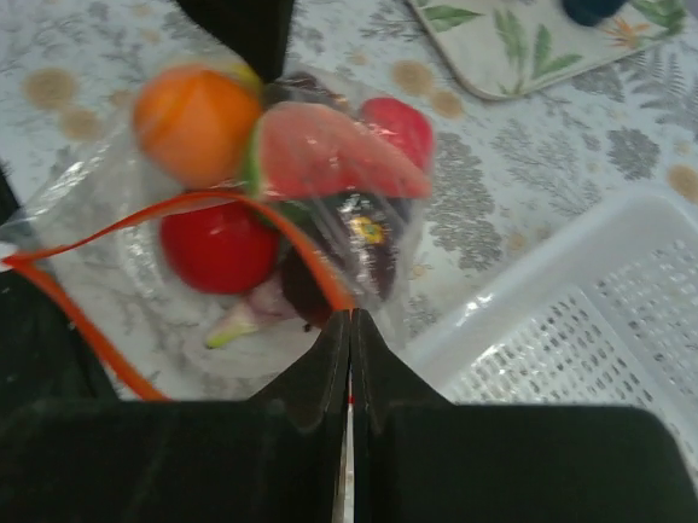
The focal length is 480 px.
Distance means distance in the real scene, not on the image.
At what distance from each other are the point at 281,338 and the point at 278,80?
178 millimetres

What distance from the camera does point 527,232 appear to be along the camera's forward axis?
407 millimetres

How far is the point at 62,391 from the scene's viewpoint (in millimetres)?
310

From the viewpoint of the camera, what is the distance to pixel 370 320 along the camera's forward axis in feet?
0.43

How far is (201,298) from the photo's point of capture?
13.47 inches

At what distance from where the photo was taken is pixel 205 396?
323 millimetres

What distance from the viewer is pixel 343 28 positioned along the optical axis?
1.449ft

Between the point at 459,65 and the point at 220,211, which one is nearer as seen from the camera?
the point at 220,211

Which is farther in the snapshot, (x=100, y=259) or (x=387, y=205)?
(x=100, y=259)

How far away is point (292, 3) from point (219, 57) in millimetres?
169

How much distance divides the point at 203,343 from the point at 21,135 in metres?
0.21

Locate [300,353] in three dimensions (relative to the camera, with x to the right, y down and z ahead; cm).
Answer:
(-3.5, 6.6, 34.2)

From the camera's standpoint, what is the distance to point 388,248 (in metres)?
0.27

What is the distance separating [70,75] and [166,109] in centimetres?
18.7

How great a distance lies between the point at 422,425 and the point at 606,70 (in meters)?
0.56

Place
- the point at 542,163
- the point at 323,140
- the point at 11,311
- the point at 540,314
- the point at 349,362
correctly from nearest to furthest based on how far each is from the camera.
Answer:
1. the point at 349,362
2. the point at 323,140
3. the point at 11,311
4. the point at 540,314
5. the point at 542,163

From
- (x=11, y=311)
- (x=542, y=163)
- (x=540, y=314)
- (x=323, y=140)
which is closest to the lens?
(x=323, y=140)

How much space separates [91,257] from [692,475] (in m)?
0.48

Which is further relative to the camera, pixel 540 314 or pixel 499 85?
pixel 499 85

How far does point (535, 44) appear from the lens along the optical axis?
18.54 inches

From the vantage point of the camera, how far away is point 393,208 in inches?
11.05

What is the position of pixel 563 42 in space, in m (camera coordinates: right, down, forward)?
(0.220, -0.224, 0.479)

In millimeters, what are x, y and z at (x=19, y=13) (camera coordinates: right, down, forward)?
(-271, -204, 389)
